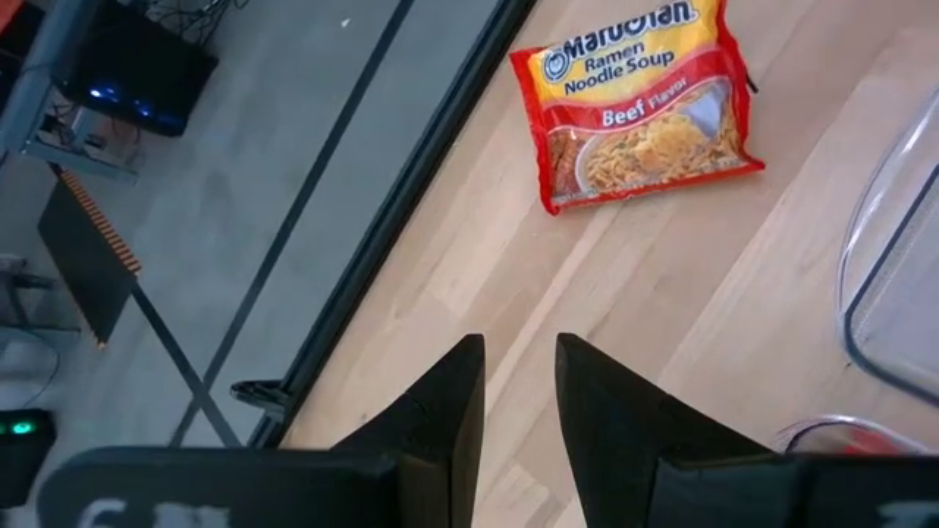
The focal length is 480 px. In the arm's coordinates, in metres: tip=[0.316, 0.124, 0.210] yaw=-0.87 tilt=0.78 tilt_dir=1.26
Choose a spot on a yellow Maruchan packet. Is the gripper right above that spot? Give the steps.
Yellow Maruchan packet: pixel (637, 96)
Where the gripper would land: (657, 387)
Gap right in the picture ≈ 0.015 m (measured parallel to the ground, though from here the point appears left of the landing spot)
Gap up in the picture ≈ 0.173 m
Picture right, in the arm's axes = (cos(yaw), sin(yaw)) = (cos(-0.87), sin(-0.87)) = (0.645, -0.764)
Picture up, in the arm's axes = (-sin(yaw), cos(yaw)) = (0.764, 0.645)
Move = gap right × picture right + gap up × picture up = 0.015 × (0.645, -0.764) + 0.173 × (0.764, 0.645) = (0.142, 0.100) m
Goal = tip + move = (0.316, 0.124) + (0.142, 0.100) = (0.458, 0.224) m
Length of the move = √(0.142² + 0.100²) = 0.174 m
Lined up (within 0.02 m)? 0.174 ≥ 0.02, so no
